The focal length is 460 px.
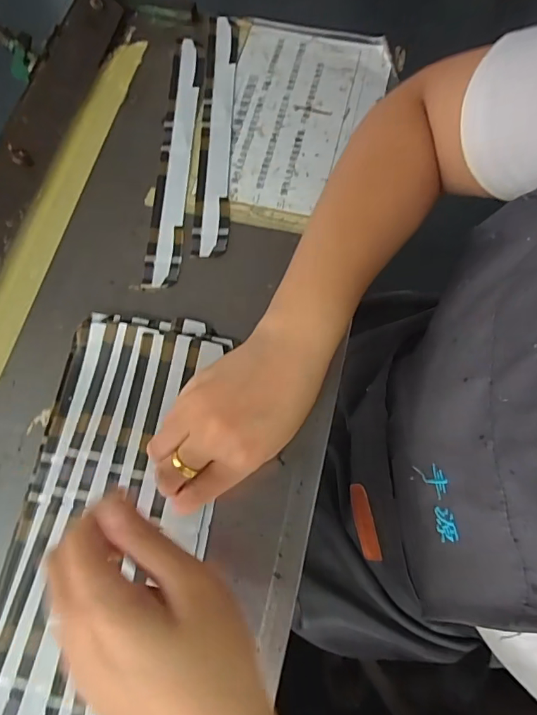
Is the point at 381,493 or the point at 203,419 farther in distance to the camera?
the point at 381,493

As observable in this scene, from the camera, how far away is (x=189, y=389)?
286 mm

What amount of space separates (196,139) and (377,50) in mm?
195

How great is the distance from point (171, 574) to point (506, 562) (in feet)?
0.466

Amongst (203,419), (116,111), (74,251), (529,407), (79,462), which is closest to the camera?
(529,407)

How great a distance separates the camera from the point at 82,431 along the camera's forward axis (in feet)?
1.075

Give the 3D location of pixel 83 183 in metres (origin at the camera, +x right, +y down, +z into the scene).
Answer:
(-0.159, -0.149, 0.398)

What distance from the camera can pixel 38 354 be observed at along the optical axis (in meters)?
0.350

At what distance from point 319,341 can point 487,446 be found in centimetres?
11.1

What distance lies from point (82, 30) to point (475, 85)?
362 mm

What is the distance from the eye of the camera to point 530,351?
18.8 centimetres

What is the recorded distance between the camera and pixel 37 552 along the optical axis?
302 mm

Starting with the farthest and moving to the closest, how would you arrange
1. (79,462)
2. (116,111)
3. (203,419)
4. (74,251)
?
(116,111) > (74,251) > (79,462) > (203,419)

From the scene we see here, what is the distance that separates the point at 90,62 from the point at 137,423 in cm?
34.5

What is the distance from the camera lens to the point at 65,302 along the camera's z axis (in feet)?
1.174

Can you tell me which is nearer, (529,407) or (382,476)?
(529,407)

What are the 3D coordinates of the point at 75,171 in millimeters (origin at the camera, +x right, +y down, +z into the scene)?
(-165, -160, 398)

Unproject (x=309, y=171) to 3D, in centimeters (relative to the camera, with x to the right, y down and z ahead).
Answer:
(3.5, -16.1, 40.2)

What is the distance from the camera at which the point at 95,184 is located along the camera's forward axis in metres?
0.397

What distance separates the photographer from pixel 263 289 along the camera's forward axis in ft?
1.205

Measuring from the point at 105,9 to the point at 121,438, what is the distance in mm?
404

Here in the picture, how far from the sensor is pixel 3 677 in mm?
277

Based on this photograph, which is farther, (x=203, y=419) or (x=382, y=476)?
(x=382, y=476)
